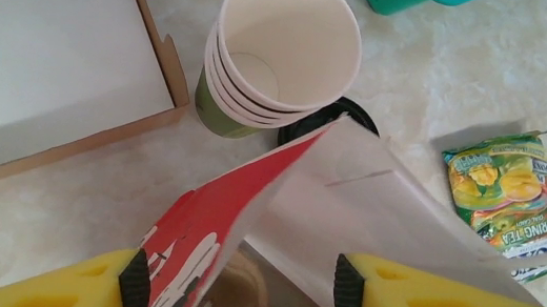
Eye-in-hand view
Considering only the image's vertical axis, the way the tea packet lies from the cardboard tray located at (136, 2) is down.
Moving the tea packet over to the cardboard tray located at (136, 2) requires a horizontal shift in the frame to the left.
